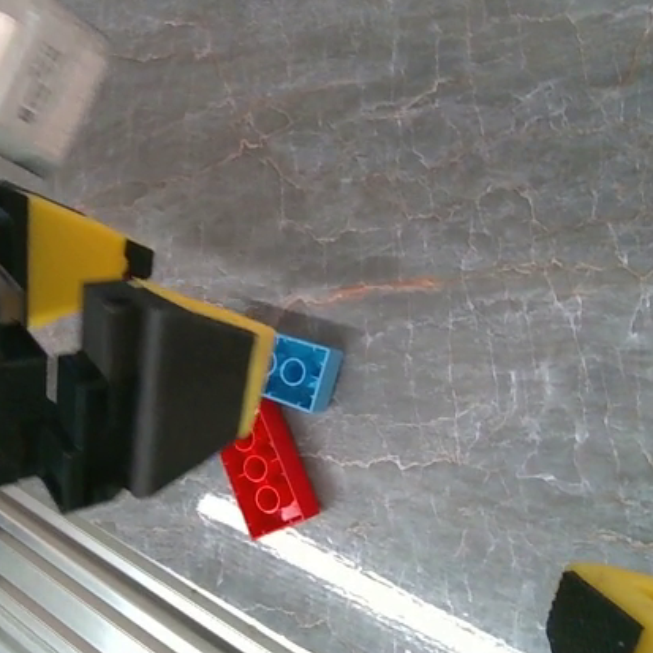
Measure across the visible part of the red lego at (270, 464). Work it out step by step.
Real span ≈ 3.7 cm
Edge pixels: (230, 481), (298, 454)
Span in the image = √((298 - 230)² + (481 - 454)²) = 73 px
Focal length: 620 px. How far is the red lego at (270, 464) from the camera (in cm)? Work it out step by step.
Distance = focal length · real span / span in the image = 620 · 3.7 / 73 = 31.4 cm
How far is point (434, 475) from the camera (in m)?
0.283
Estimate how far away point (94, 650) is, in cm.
37.6
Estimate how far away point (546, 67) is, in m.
0.270
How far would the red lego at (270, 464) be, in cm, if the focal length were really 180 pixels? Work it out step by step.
Distance = focal length · real span / span in the image = 180 · 3.7 / 73 = 9.1 cm
